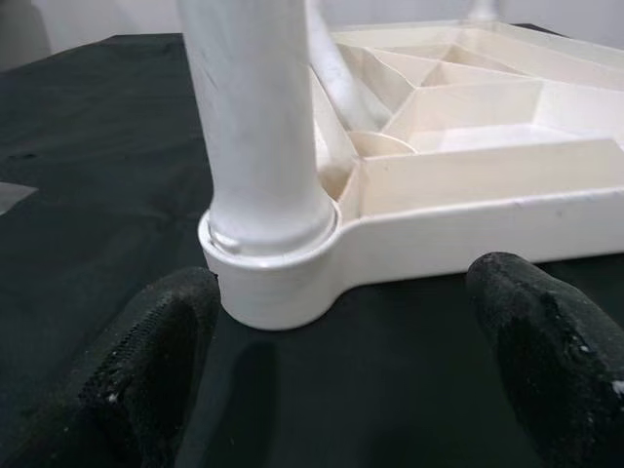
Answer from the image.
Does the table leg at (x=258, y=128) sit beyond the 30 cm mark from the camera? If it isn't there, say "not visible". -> nope
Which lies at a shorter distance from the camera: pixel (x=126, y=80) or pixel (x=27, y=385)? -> Pixel (x=27, y=385) is closer to the camera.
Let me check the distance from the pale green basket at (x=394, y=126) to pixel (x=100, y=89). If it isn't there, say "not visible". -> not visible
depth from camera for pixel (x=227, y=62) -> Somewhere near 10.5 cm.
